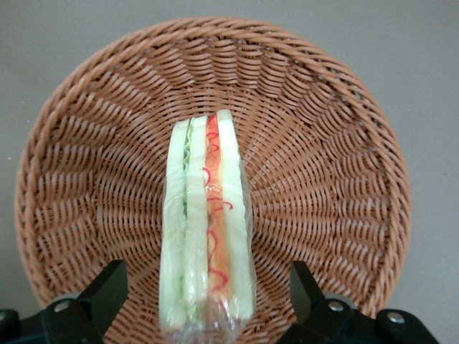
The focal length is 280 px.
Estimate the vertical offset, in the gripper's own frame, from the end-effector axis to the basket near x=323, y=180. 35 millimetres up
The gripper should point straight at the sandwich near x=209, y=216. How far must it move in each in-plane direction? 0 millimetres left, 32 millimetres up
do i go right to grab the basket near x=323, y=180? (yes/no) Yes
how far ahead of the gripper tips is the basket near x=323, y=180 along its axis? 86 millimetres
